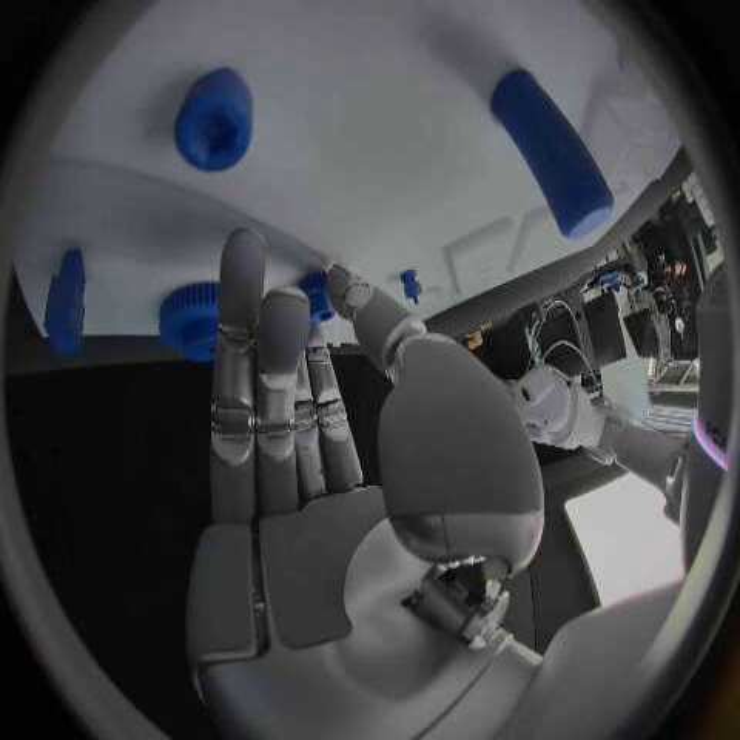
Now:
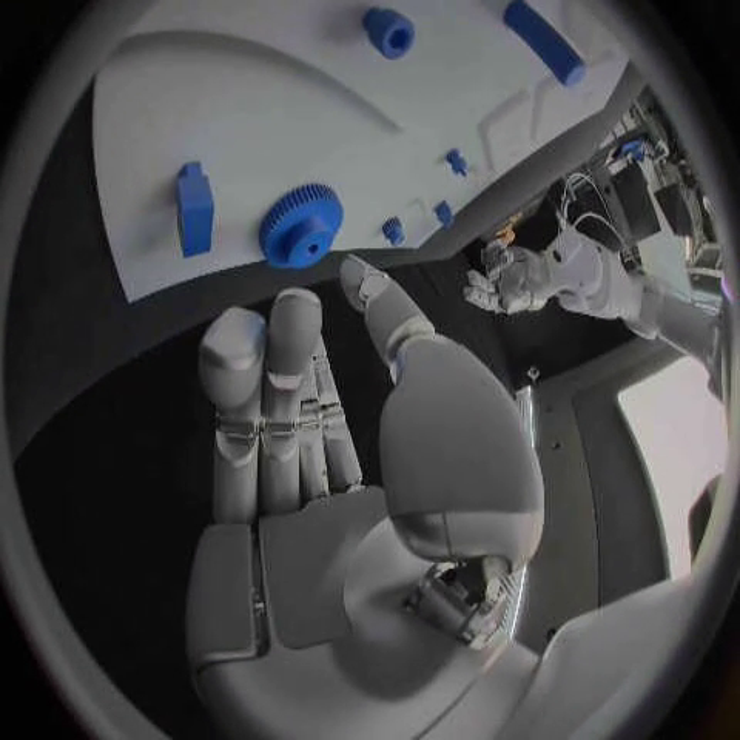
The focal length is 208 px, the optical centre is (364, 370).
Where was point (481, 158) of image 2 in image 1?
[446, 280]
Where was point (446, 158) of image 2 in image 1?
[400, 276]
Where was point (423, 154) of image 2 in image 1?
[367, 268]
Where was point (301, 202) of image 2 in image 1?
[196, 302]
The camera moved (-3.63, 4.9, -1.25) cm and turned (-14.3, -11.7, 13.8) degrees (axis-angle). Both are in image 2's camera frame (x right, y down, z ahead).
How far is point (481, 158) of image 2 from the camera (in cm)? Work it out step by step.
In image 1: (446, 280)
Lens distortion: too large to triangulate
Depth ≈ 15.8 cm
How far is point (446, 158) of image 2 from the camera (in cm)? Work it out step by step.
In image 1: (400, 276)
Lens distortion: too large to triangulate
Depth ≈ 14.1 cm
